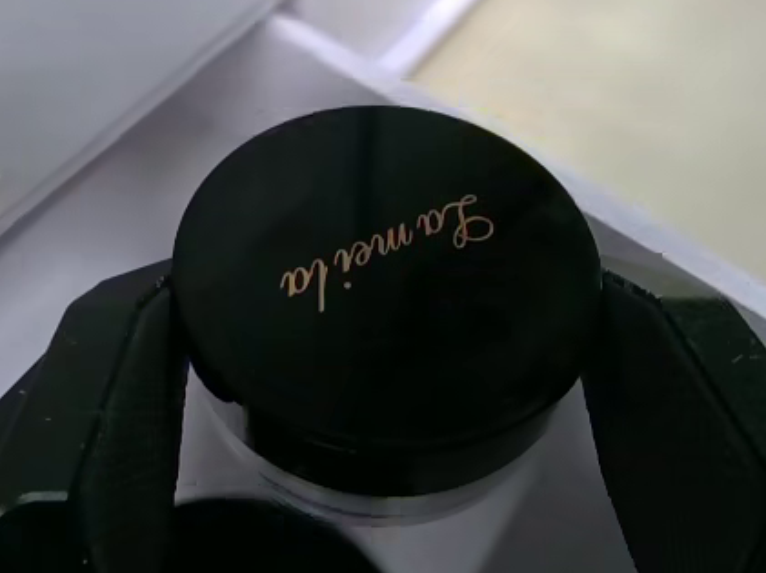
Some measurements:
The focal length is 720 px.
The black compact width (centimetres)?
5 centimeters.
